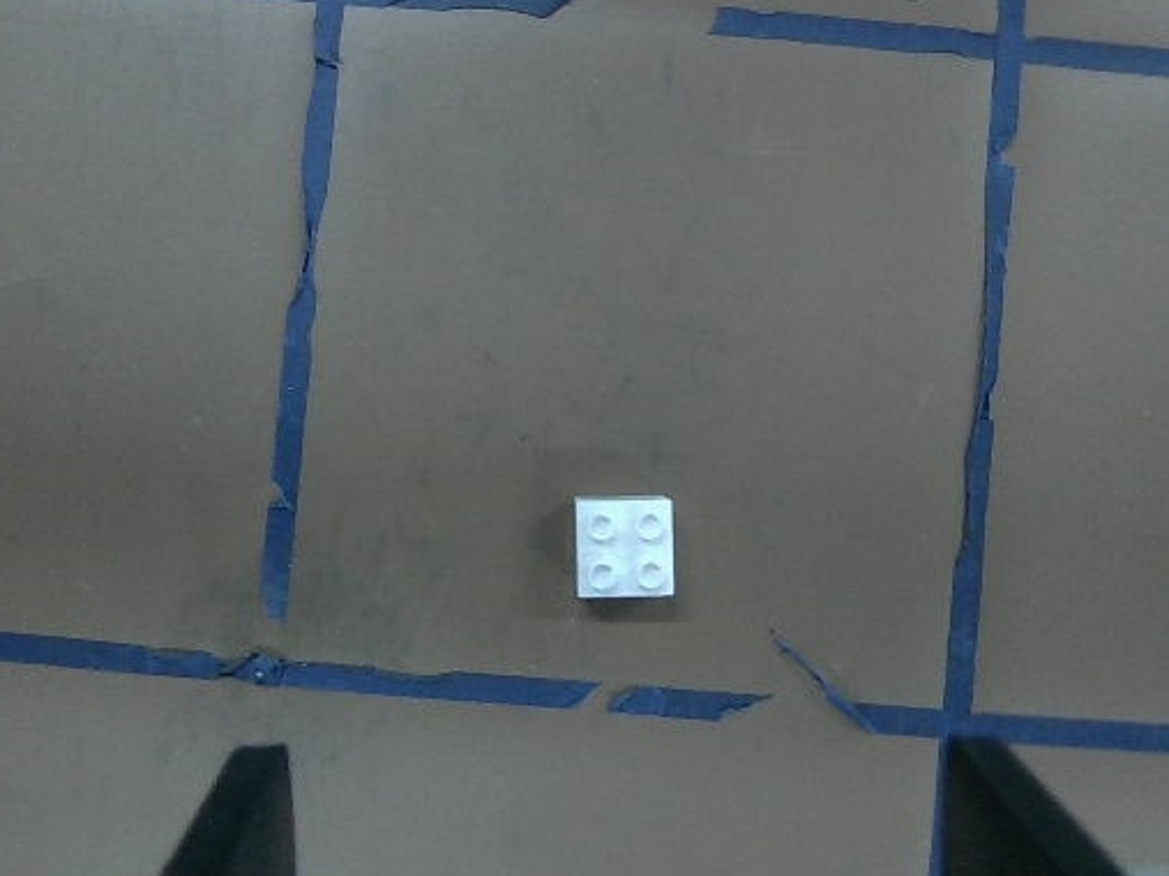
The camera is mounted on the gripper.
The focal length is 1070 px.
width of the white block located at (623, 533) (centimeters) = 3.1
